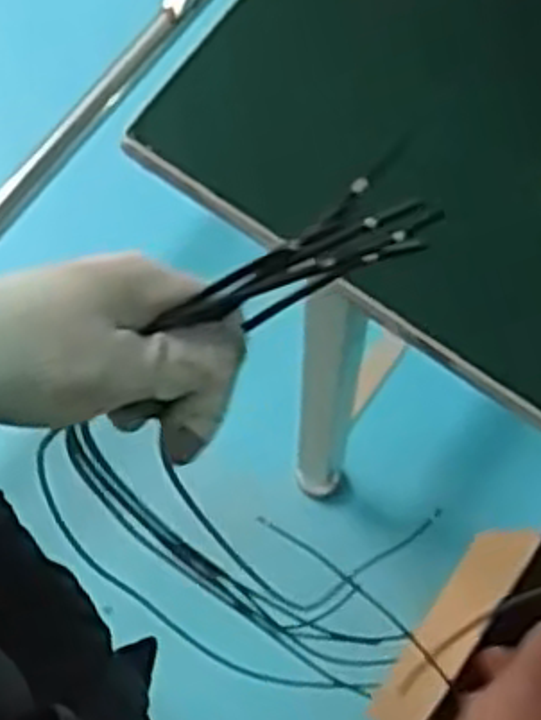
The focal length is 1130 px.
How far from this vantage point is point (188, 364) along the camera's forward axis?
0.398 m

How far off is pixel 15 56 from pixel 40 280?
4.188 ft

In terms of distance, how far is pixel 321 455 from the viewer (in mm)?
1247

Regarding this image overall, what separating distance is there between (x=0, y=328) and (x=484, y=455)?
919mm

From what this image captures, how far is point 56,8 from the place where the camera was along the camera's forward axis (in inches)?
62.08

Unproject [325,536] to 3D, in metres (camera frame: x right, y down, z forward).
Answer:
(0.063, 0.203, 1.290)

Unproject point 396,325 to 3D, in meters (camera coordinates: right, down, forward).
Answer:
(0.067, -0.018, 0.600)

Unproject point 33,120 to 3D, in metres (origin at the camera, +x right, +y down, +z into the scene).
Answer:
(-0.322, -0.322, 1.585)

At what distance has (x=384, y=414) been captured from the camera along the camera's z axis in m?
1.248

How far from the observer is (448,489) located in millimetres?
1265

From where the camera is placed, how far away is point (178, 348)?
39.6 cm

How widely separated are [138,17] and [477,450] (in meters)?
0.756

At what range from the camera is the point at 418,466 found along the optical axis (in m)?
1.277

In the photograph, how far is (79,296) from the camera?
0.386 metres

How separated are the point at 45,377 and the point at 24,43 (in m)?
1.303

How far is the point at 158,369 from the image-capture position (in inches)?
15.62

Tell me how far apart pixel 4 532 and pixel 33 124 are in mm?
1214
